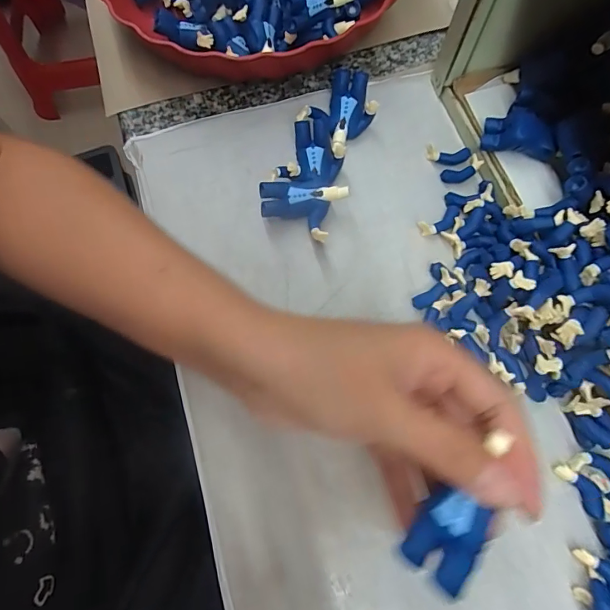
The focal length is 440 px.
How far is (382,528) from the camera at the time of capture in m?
0.244

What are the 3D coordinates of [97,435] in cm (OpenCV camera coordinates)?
(-15.5, 9.4, 32.8)

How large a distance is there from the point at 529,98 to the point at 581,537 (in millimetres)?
253

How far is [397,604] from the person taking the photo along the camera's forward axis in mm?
238

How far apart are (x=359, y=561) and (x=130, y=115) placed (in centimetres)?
32.8

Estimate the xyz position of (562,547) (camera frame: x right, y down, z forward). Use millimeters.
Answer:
(132, 123, 246)

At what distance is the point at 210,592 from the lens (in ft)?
1.133

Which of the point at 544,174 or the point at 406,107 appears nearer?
the point at 544,174

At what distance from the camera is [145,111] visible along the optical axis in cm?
31.4

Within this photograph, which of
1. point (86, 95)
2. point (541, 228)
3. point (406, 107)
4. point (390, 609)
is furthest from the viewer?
point (86, 95)

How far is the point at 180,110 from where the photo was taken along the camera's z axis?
1.035 feet

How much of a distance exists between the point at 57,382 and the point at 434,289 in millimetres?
277

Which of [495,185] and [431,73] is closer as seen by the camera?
[495,185]

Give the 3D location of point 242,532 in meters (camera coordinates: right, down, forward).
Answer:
(-0.035, 0.122, 0.250)

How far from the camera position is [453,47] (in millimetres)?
275

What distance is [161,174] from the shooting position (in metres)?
0.306

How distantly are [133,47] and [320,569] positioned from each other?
15.42 inches

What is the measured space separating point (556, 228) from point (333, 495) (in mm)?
197

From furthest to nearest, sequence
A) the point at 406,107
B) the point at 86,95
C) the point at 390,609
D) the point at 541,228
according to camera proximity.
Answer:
the point at 86,95 > the point at 406,107 > the point at 541,228 > the point at 390,609

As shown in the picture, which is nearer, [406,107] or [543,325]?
[543,325]

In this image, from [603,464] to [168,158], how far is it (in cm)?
32.7

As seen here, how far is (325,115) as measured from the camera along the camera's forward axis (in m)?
0.300

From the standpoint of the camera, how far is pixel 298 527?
0.813 ft
